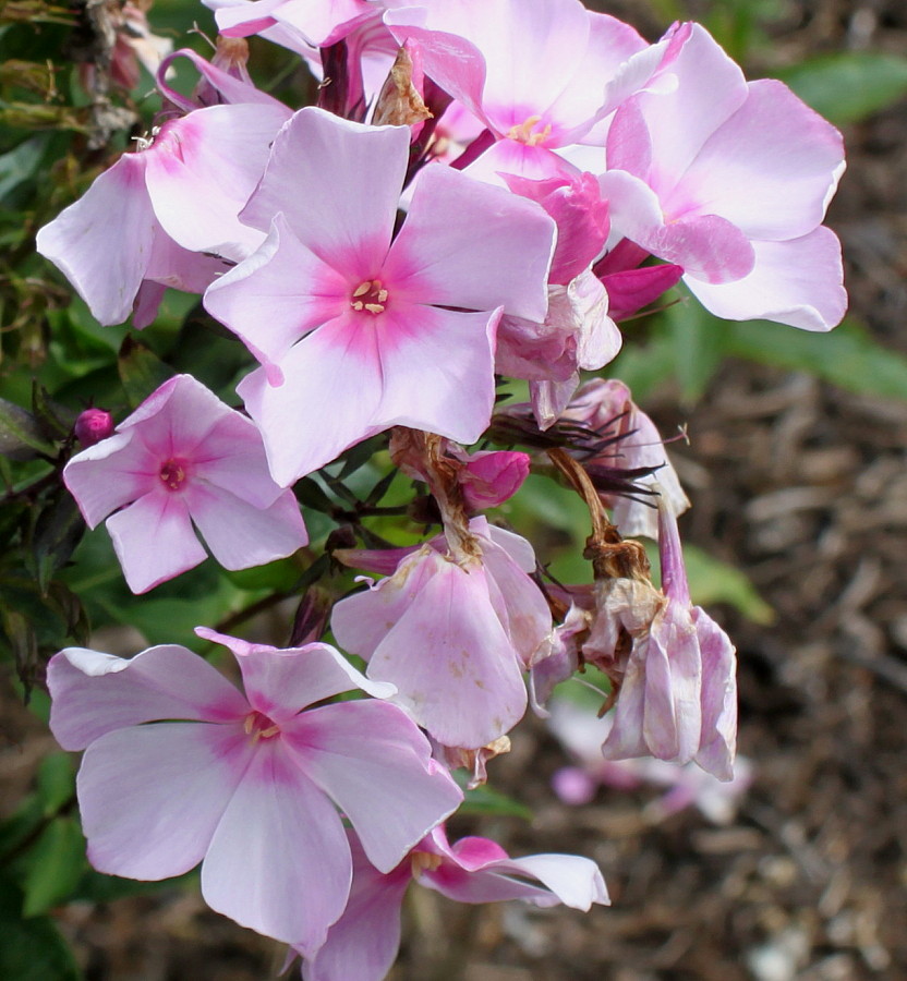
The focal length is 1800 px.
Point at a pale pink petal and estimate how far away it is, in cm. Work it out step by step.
Position in the image: (278, 852)
Edges: (265, 741), (289, 942)
Apparent size = √((289 - 265)² + (942 - 741)²) = 202 px
Physical size ≈ 1.5 cm
Depth = focal length · physical size / apparent size = 1800 · 1.5 / 202 = 13.4 cm
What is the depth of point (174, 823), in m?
0.130
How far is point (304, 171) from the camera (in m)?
0.120
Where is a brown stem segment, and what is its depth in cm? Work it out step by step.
Position in the image: (603, 530)
Edges: (556, 447), (629, 578)
Apparent size = √((629 - 556)² + (578 - 447)²) = 150 px
Physical size ≈ 1.1 cm
Depth = focal length · physical size / apparent size = 1800 · 1.1 / 150 = 13.2 cm
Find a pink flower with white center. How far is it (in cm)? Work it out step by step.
Position in the image: (244, 775)
Edges: (51, 719), (431, 827)
Apparent size = √((431 - 51)² + (827 - 719)²) = 395 px
Physical size ≈ 2.8 cm
Depth = focal length · physical size / apparent size = 1800 · 2.8 / 395 = 12.8 cm
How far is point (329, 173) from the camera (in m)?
0.121
